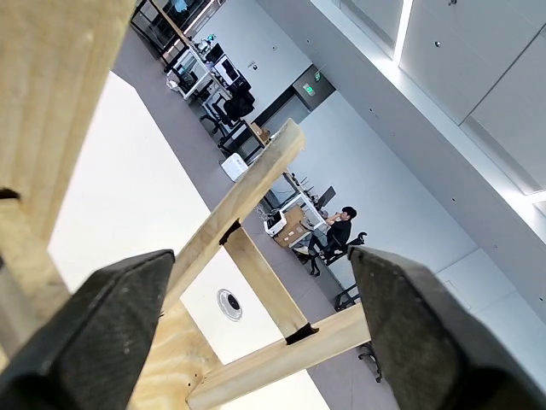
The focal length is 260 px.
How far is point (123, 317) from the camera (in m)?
0.065
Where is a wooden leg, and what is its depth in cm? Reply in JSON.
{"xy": [251, 188], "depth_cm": 19.8}
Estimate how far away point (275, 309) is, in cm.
22.2
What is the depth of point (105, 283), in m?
0.063
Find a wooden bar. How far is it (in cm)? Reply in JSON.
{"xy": [344, 330], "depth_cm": 18.7}
